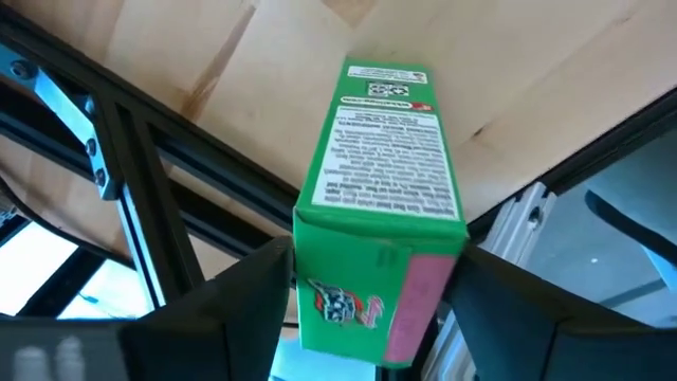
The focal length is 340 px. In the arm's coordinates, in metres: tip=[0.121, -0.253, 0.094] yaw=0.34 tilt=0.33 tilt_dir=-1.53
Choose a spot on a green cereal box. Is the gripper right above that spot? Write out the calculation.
Green cereal box: at (381, 191)
Spot straight below the gripper: (372, 253)
Offset right in the picture: about 0.001 m
Offset up in the picture: about 0.027 m
Picture right, in the arm's axes = (cos(yaw), sin(yaw)) = (cos(0.34), sin(0.34)) = (0.943, 0.333)
Picture up, in the arm's axes = (-sin(yaw), cos(yaw)) = (-0.333, 0.943)
Move = offset right * picture right + offset up * picture up = 0.001 * (0.943, 0.333) + 0.027 * (-0.333, 0.943) = (-0.008, 0.026) m
Target = tip + move = (0.121, -0.253) + (-0.008, 0.026) = (0.113, -0.227) m
Length of the move = sqrt((-0.008)^2 + 0.026^2) = 0.027 m
Lined up (within 0.02 m)? 0.027 >= 0.02, so no
